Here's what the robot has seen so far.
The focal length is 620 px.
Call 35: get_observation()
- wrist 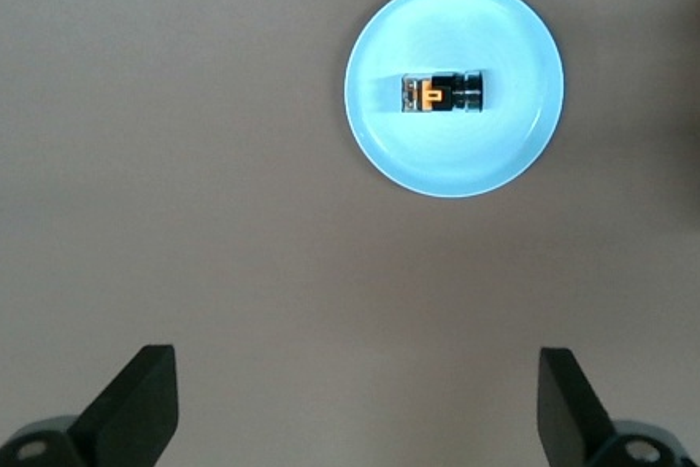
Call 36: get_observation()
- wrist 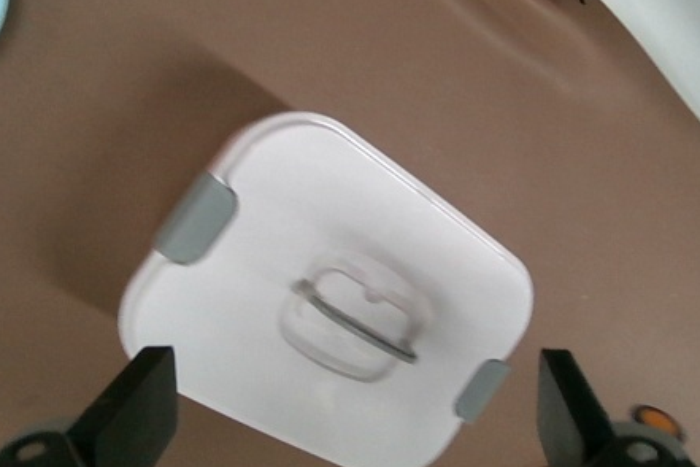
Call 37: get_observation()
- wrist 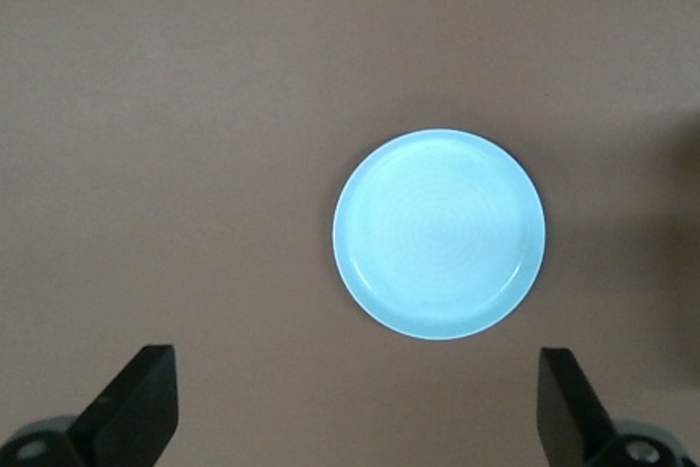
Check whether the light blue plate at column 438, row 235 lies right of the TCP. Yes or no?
yes
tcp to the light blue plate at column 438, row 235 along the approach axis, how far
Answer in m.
around 0.387m
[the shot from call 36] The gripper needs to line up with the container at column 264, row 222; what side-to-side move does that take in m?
left: 0.088m
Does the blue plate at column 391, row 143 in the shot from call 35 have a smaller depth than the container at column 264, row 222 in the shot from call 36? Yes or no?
no
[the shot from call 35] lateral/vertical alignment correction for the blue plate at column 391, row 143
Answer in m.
right: 0.006m / up: 0.034m
